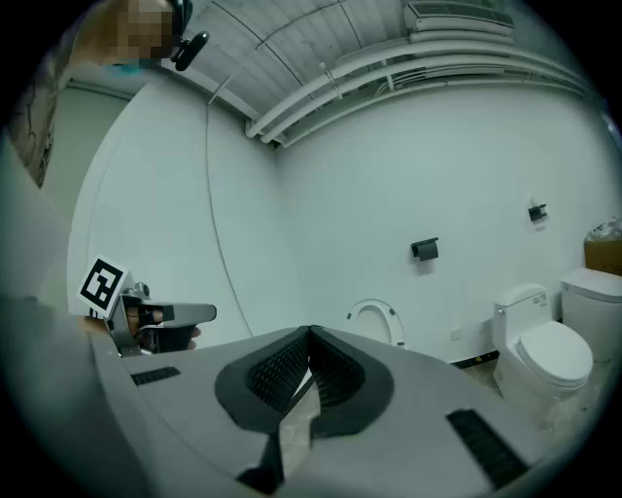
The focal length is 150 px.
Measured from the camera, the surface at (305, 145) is 143.7 centimeters away.
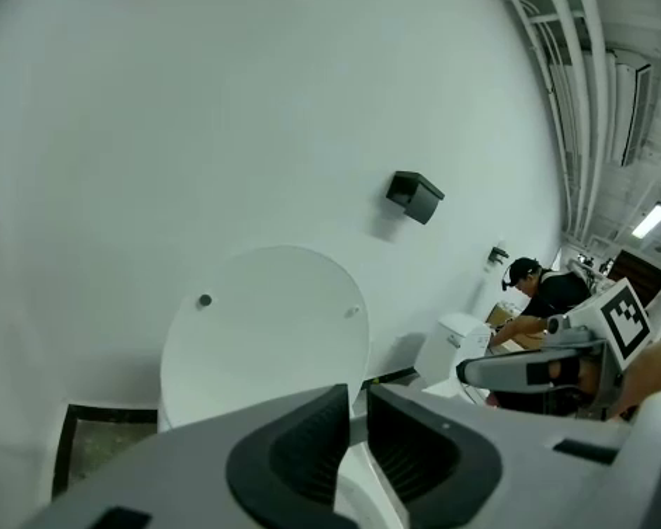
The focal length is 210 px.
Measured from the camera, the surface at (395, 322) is 102.4 centimeters away.
